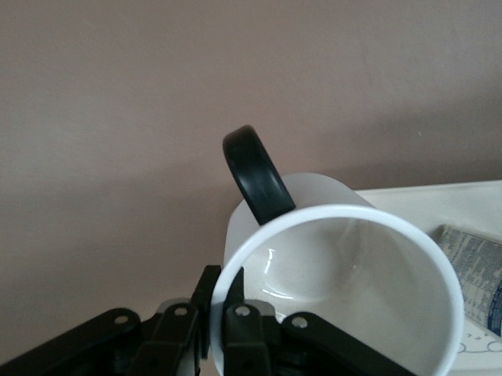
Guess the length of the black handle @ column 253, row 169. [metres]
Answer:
Somewhere around 0.036 metres.
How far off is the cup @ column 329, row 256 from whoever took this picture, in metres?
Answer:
I'd estimate 0.207 metres.
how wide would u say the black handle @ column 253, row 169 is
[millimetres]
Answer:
It's about 15 millimetres across.
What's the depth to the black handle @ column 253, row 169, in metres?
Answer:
It's roughly 0.124 metres from the lens.
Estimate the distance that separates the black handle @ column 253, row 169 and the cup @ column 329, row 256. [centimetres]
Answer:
Around 11.1 centimetres, point to point.
